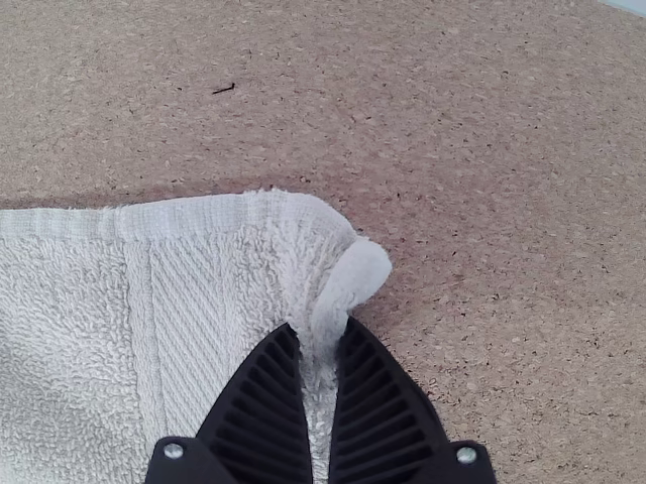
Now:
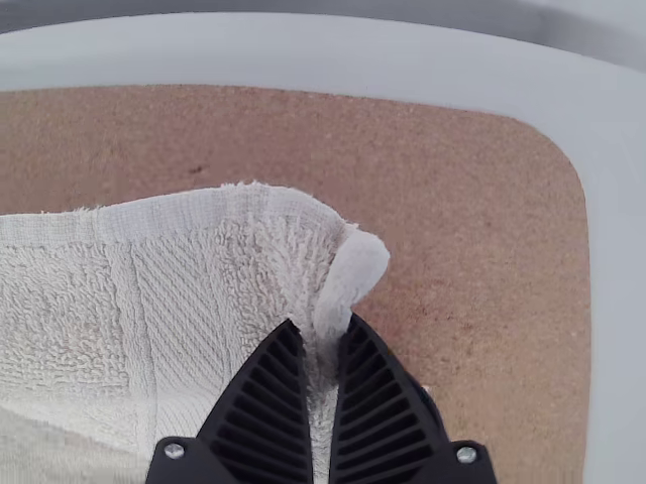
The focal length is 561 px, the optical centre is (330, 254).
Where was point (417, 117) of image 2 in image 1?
[580, 19]
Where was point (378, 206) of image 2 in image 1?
[537, 163]
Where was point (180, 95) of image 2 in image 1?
out of view
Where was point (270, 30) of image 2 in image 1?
out of view
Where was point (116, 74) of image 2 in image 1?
out of view
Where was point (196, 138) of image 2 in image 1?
[220, 35]
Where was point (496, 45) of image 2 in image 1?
out of view
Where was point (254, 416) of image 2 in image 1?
on the gripper
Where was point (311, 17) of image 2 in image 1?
out of view
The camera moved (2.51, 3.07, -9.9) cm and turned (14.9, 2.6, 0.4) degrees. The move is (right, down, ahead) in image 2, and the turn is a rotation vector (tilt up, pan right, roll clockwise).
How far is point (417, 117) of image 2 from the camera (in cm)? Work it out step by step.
Same point in image 1: (580, 19)
Lens distortion: too large to triangulate
Depth by eye: about 24.4 cm
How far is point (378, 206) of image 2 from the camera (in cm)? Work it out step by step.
Same point in image 1: (537, 163)
Lens distortion: too large to triangulate
Depth by eye: about 22.9 cm
